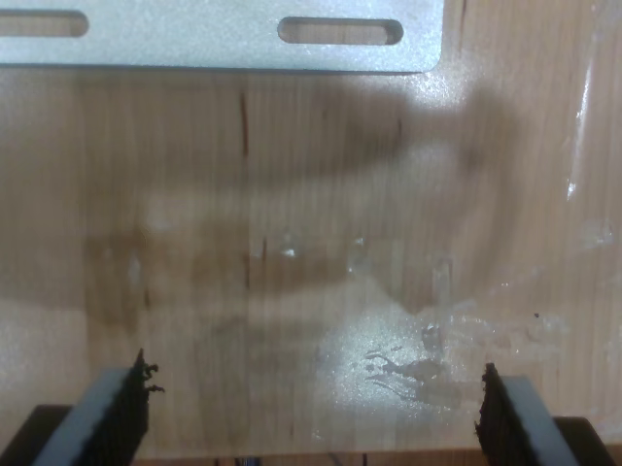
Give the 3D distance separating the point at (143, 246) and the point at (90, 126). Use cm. 3.3 cm
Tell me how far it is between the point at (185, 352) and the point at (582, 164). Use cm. 12.1 cm
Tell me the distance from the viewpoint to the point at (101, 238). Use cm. 15.6 cm
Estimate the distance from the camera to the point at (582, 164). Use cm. 16.3 cm
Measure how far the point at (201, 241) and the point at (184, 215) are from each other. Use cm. 0.8 cm
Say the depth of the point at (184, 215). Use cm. 15.7 cm
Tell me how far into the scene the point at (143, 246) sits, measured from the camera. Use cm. 15.8 cm
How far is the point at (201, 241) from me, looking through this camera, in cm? 15.9 cm
